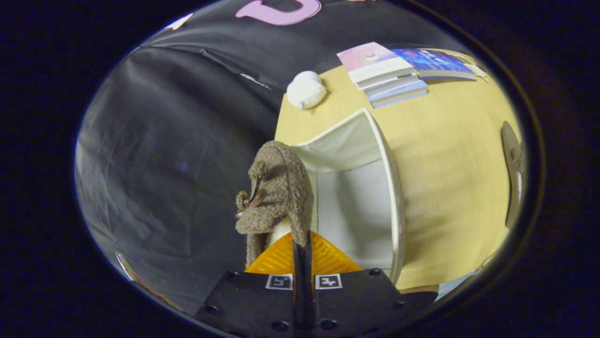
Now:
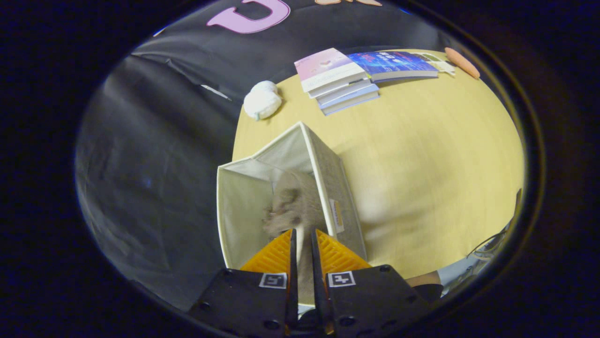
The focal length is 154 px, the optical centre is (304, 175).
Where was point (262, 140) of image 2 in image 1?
[306, 130]
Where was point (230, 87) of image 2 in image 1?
[271, 76]
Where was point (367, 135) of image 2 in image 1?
[418, 132]
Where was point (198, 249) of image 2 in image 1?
[226, 236]
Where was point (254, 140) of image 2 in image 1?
[298, 129]
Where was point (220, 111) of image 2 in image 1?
[261, 100]
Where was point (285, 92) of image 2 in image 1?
[329, 83]
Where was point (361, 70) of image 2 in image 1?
[408, 65]
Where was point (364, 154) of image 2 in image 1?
[414, 152]
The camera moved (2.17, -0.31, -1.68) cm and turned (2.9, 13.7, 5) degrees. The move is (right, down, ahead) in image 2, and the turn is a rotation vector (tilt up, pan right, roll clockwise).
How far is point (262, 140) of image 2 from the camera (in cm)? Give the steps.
Same point in image 1: (306, 130)
Lens distortion: too large to triangulate
Estimated depth ≈ 51.1 cm
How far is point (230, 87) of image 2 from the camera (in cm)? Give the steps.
Same point in image 1: (271, 76)
Lens distortion: too large to triangulate
Estimated depth ≈ 66.4 cm
